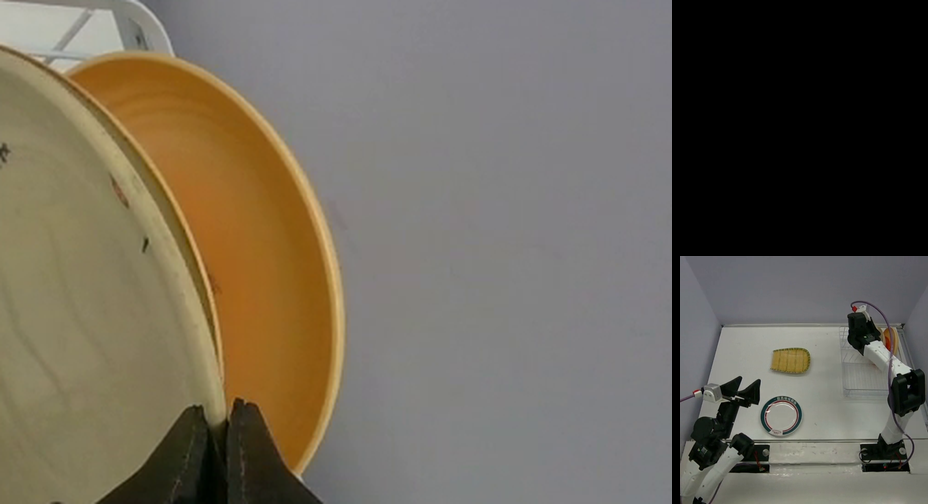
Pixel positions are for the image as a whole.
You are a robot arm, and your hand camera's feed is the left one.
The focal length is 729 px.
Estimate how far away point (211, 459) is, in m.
0.108
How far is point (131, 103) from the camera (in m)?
0.285
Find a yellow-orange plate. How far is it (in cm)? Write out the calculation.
Location: (254, 263)
Opposite edges: (153, 56), (330, 418)
Apparent span = √((330 − 153)² + (418 − 56)²) = 403 px
Physical span ≈ 14.8 cm
Distance = focal length × physical span / apparent span = 729 × 14.8 / 403 = 26.8 cm
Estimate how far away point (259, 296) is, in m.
0.269
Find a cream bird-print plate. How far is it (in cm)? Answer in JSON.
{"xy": [26, 300], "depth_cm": 21.4}
